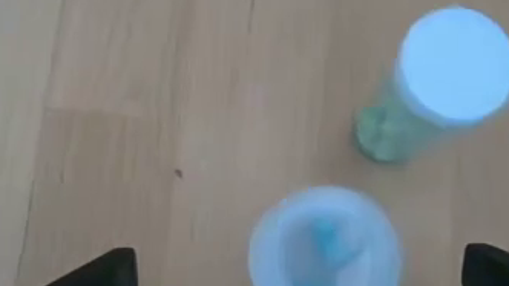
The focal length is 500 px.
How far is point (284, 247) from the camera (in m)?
0.104
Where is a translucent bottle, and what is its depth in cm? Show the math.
Pixel: (448, 87)
Endpoints: (405, 37), (454, 132)
Apparent size = √((454 - 405)² + (132 - 37)²) = 107 px
Real size ≈ 2.4 cm
Depth = focal length · real size / apparent size = 500 · 2.4 / 107 = 11.2 cm
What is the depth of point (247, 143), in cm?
16.8
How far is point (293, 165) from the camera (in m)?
0.167
